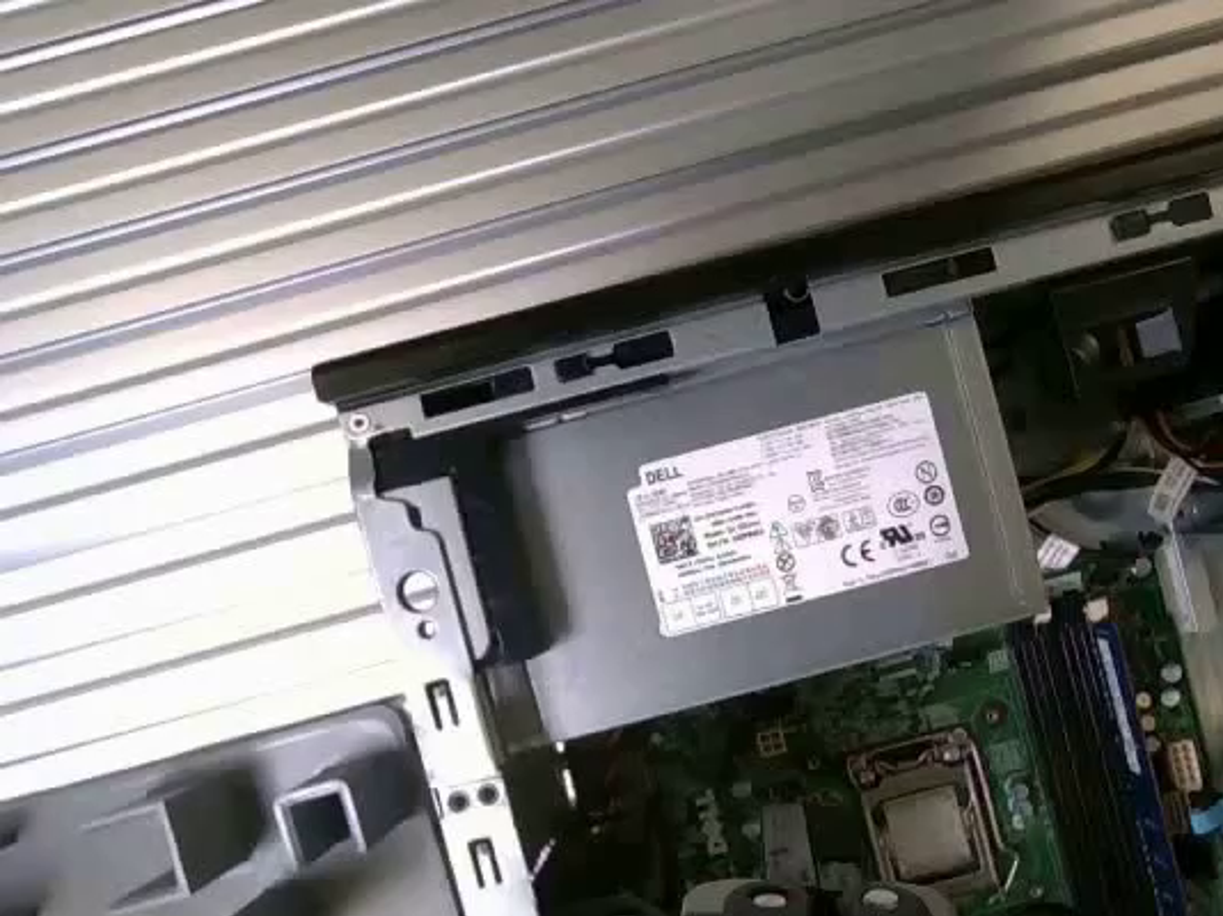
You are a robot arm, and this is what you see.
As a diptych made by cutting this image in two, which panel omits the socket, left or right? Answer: left
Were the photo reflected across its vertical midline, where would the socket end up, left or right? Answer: left
